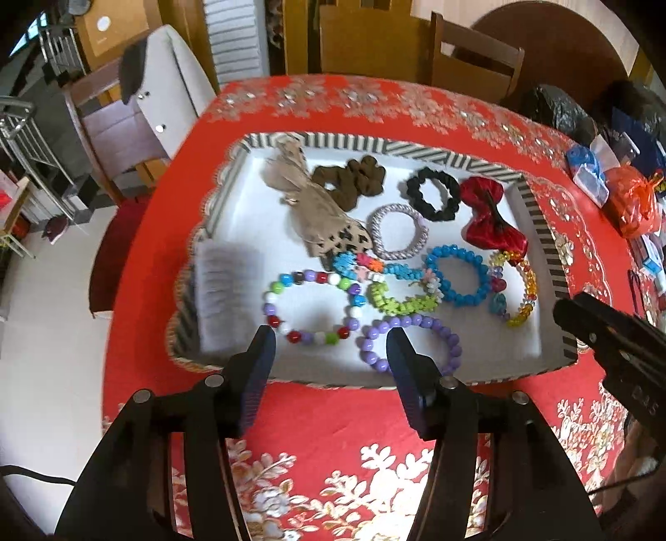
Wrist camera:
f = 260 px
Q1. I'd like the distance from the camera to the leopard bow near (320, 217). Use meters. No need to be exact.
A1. I'd estimate 0.19 meters.

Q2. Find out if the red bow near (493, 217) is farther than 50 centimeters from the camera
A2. Nope.

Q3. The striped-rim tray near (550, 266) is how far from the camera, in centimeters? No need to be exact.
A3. 19 centimeters, roughly.

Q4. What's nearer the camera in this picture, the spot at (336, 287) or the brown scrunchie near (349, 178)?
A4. Looks like the spot at (336, 287).

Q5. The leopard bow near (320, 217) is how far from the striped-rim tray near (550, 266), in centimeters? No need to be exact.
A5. I get 24 centimeters.

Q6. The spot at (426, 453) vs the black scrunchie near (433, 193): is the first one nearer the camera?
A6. Yep.

